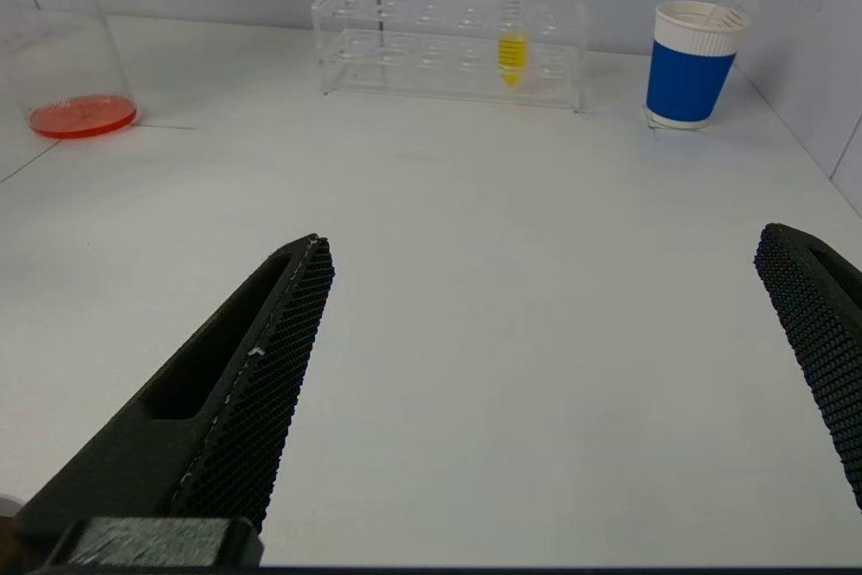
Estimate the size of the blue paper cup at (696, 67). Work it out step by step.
Real span ≈ 11.0 cm
Endpoints: (689, 128), (705, 3)
Apparent span = √((705 - 689)² + (128 - 3)²) = 126 px
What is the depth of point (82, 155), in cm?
40.4
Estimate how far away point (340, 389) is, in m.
0.258
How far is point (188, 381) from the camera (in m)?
0.086
